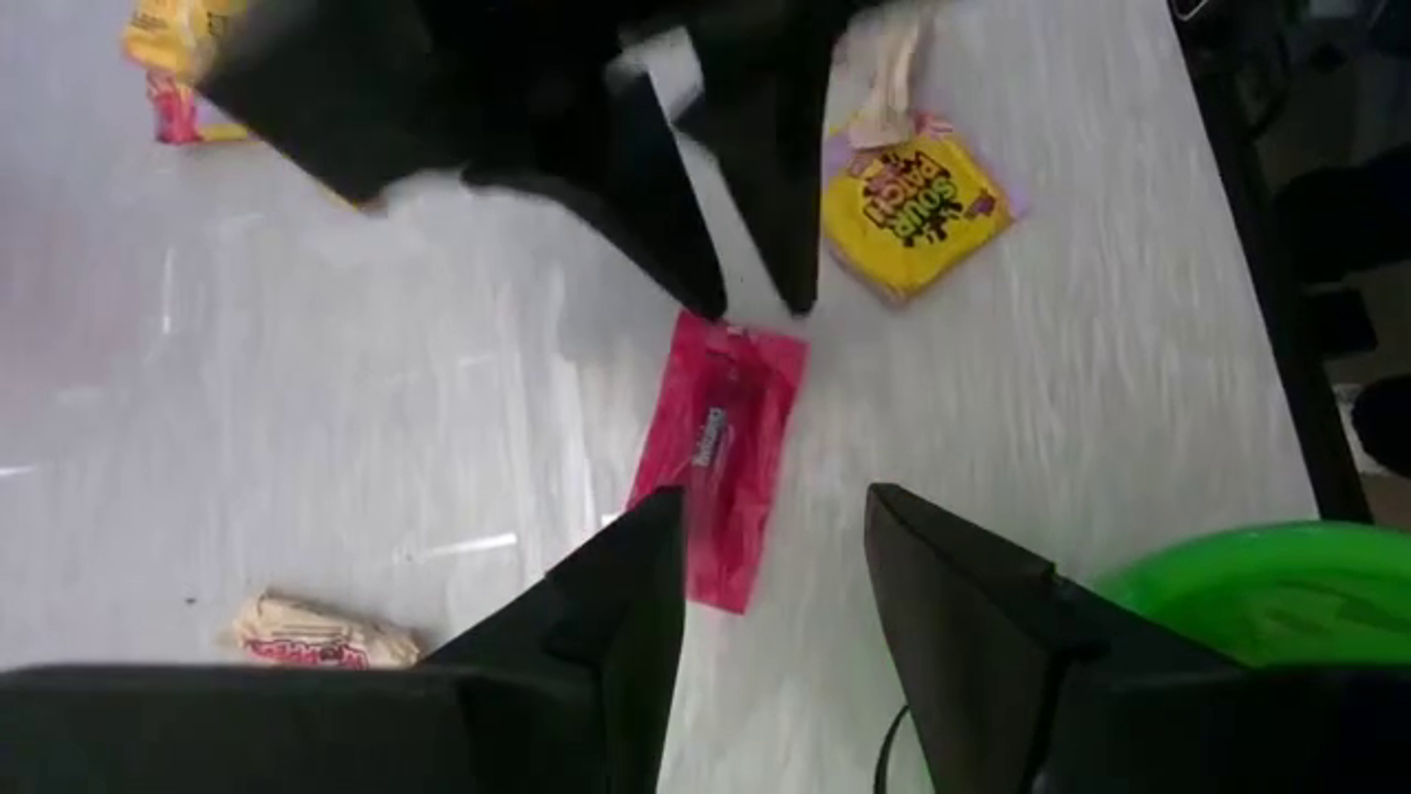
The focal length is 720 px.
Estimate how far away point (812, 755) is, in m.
0.272
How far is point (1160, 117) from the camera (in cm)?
30.0
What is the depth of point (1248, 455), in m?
0.276
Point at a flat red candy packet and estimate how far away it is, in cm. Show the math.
Pixel: (717, 451)
Opposite edges: (645, 447), (776, 478)
Size in the image = sqrt((776 - 645)^2 + (478 - 447)^2) = 135 px
True size: about 5.5 cm
Depth = focal length * true size / size in the image = 720 * 5.5 / 135 = 29.3 cm
